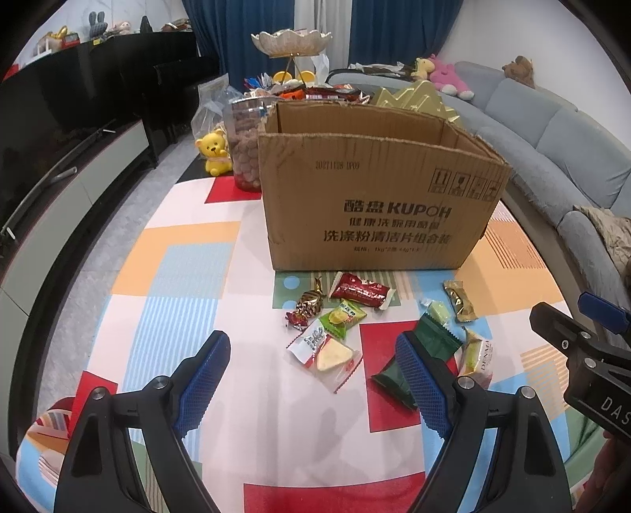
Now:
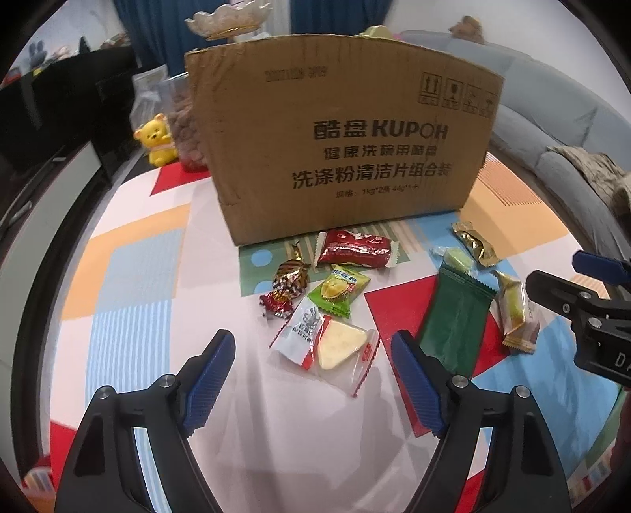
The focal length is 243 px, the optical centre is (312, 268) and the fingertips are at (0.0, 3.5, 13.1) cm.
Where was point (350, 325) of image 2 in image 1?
[344, 345]
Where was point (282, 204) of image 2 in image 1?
[314, 249]
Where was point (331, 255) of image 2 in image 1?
[342, 292]
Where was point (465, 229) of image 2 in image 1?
[454, 287]
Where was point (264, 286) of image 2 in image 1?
[290, 304]
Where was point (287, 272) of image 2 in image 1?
[308, 299]
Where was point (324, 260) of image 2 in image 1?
[336, 295]
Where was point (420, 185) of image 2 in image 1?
[422, 249]
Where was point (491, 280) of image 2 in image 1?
[461, 333]
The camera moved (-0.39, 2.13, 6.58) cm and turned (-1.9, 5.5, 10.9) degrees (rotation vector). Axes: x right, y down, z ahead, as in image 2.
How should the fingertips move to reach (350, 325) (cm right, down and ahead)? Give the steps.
In image 1: (344, 345)
Lens distortion: too large to triangulate
Estimated depth: about 14.3 cm
Right of the camera: about 2.3 cm
Down from the camera: about 3.5 cm
From the fingertips = (right, down, depth) - fingertips = (2.3, 3.5, 14.3) - (0.0, 3.5, 13.1) = (2.3, 0.0, 1.2) cm
Would the fingertips close on that exact spot? maybe
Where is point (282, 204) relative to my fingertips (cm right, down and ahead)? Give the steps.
In image 1: (314, 249)
Lens distortion: small
Without the rotation = (314, 249) rotated by (1.9, -5.5, -10.9) degrees = (286, 243)
Disparity in y = 243 - 204 = 39 px
Pixels from centre = 243 - 268 = -25 px
Depth = (focal length * move down - pixels from centre * move ahead) / disparity = (243 * 2.13 - (-25) * 6.58) / 39 = (517.59 - (-164.5)) / 39 = 682.09 / 39 = 17.5 cm
Right of the camera: about -2.3 cm
Down from the camera: about -4.7 cm
From the fingertips = (right, down, depth) - fingertips = (-2.3, -4.7, 17.5) - (0.0, 3.5, 13.1) = (-2.3, -8.2, 4.4) cm
Would the fingertips close on that exact spot? no
